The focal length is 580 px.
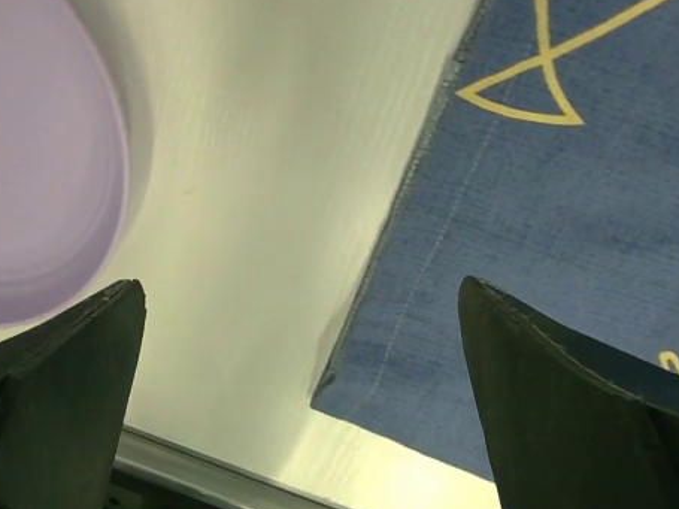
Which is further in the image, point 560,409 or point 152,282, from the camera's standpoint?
point 152,282

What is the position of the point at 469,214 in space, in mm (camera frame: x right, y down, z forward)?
(55, -18, 254)

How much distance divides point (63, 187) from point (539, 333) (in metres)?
0.242

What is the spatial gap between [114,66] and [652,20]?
0.703 ft

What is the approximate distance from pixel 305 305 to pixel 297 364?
3.7 cm

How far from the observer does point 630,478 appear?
2.98 inches

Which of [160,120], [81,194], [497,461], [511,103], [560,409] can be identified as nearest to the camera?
[560,409]

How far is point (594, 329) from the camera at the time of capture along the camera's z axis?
0.274m

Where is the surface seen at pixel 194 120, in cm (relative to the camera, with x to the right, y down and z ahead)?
(-6.4, -5.9, 25.1)

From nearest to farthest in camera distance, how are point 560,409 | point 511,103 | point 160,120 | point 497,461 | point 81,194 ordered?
point 560,409 < point 497,461 < point 511,103 < point 160,120 < point 81,194

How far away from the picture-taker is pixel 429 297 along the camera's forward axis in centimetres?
27.4

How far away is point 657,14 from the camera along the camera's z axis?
0.211 m

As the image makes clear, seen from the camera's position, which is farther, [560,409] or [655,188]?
[655,188]

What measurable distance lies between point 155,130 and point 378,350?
147 millimetres

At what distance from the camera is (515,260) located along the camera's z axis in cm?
26.1

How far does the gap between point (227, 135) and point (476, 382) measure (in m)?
0.162

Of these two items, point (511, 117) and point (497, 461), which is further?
point (511, 117)

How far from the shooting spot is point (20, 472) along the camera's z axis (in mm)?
84

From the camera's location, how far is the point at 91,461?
11.2 cm

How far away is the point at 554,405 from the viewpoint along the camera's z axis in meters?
0.097

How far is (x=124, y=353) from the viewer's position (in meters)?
0.132

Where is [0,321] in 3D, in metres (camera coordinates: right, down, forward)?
(-0.173, 0.035, 0.287)

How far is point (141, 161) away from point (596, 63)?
196mm
